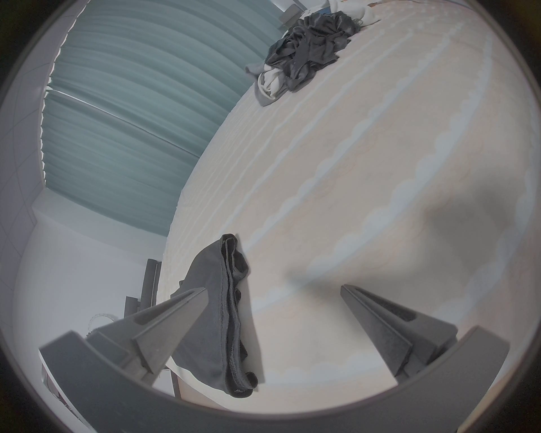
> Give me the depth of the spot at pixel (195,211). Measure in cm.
50.7
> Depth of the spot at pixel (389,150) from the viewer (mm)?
93
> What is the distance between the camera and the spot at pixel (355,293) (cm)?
7.3
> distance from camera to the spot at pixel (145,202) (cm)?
166.2
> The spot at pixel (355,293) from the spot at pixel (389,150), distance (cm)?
11.2
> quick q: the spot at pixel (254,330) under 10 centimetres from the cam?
no
